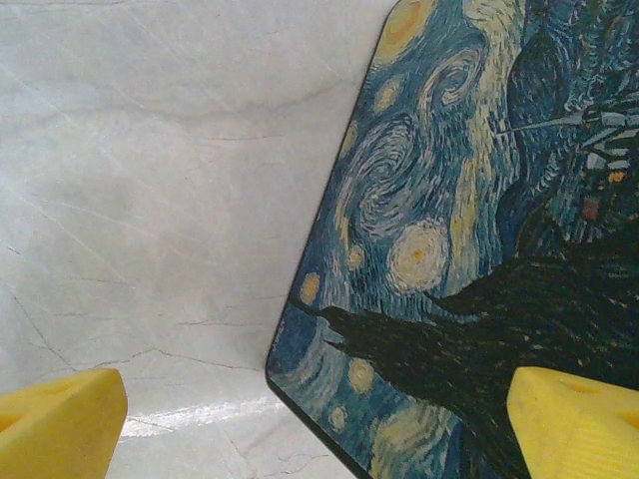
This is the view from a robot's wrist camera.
Prompt: If I'm looking through this camera, how far away is the spot at pixel (597, 223)? Write numbers in words.
Response: One hundred three millimetres

Prompt: Say the depth of the spot at pixel (471, 129). Write numbers in words.
Response: One hundred fifty-one millimetres

Prompt: quick check: the spot at pixel (202, 185) or the spot at pixel (110, 420) closer to cam?
Response: The spot at pixel (110, 420)

Prompt: Report the point-to-point distance between the spot at pixel (471, 129) and the spot at pixel (18, 363). Write numbers in words.
Response: Two hundred sixteen millimetres

Prompt: quick check: the spot at pixel (62, 76) or the spot at pixel (242, 76) closer to cam?
Response: The spot at pixel (62, 76)

Prompt: Range to the spot at pixel (18, 363)? Write numbers in words.
Response: One hundred seventy-one millimetres

